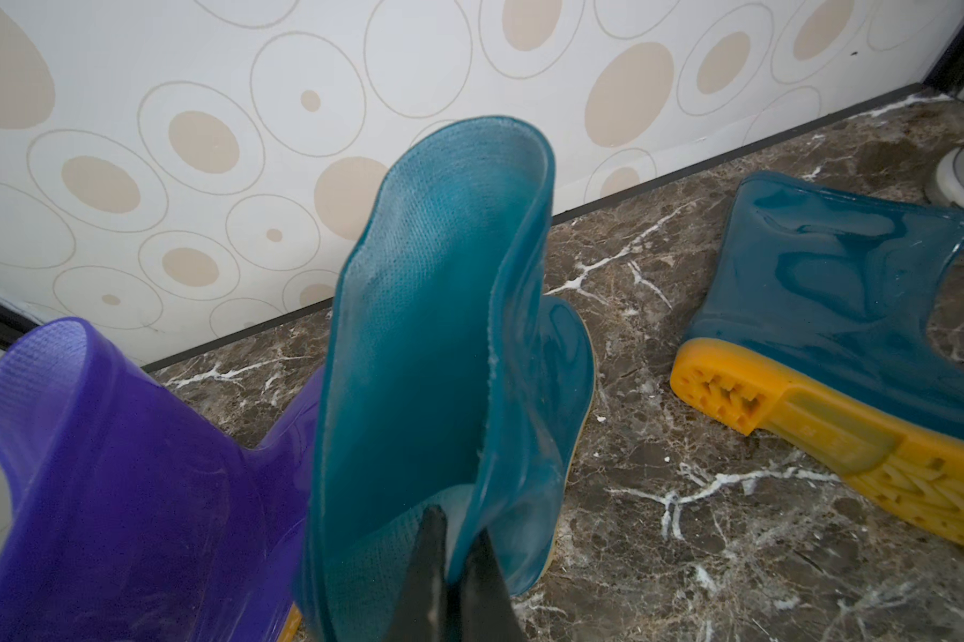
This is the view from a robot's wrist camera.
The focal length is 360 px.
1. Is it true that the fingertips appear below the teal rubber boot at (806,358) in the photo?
Yes.
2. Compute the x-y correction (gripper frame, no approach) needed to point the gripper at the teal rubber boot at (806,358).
258 millimetres to the right, 52 millimetres down.
